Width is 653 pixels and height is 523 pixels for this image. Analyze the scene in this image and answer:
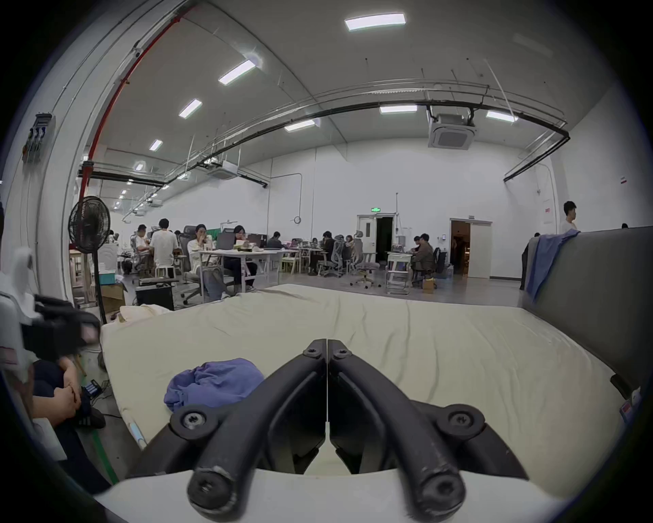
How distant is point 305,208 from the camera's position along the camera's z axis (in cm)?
812.4

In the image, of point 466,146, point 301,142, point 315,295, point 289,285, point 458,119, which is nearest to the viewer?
point 315,295

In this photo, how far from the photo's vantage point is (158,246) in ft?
7.689

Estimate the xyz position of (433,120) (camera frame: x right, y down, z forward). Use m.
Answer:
(2.115, -2.780, 2.752)

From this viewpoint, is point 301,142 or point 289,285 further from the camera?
point 301,142

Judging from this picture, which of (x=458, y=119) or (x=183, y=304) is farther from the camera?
(x=458, y=119)

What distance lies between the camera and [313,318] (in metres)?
0.890

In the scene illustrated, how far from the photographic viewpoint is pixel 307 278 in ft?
16.029

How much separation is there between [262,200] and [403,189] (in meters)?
6.612

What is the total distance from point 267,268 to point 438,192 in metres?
6.642

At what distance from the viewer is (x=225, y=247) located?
2.277m

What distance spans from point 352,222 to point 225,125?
19.879 feet

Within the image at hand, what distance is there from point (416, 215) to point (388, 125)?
11.311ft

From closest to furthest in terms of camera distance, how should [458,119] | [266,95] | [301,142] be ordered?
[458,119] < [266,95] < [301,142]

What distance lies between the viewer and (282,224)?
28.291 ft

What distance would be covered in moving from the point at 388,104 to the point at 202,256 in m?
4.294

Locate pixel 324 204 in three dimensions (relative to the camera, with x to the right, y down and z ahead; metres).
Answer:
(-0.073, -2.376, 7.764)

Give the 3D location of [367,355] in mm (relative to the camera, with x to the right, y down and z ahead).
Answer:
(133, 307, 576)

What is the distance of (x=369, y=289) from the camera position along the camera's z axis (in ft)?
12.519

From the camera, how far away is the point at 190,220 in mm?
9197

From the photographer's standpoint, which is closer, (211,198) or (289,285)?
(289,285)

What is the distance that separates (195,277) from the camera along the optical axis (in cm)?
220.1

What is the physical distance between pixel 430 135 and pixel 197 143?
8.384m
